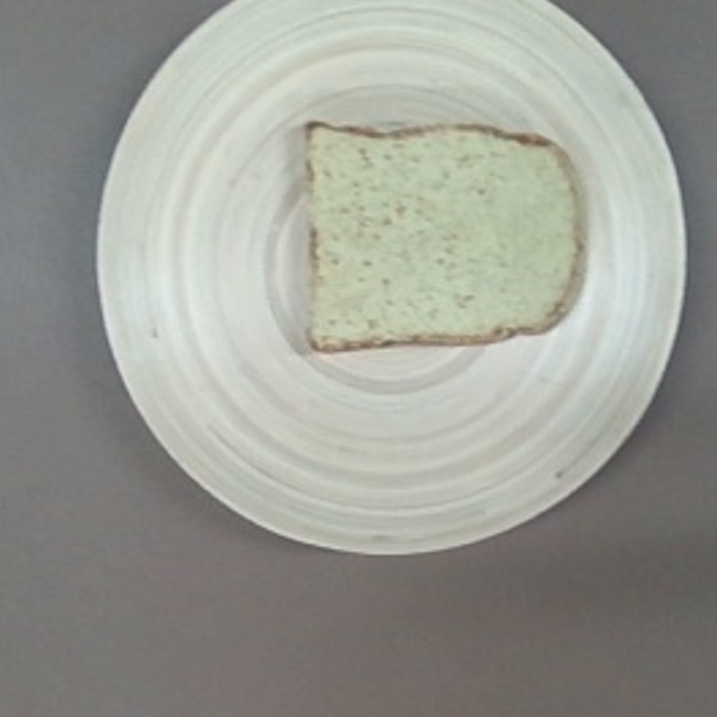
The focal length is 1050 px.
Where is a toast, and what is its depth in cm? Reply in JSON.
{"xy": [439, 236], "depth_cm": 54.7}
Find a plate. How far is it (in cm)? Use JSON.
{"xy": [212, 366], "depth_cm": 56.7}
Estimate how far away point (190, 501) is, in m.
0.604
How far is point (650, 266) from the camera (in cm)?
54.4
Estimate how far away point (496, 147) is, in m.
0.535
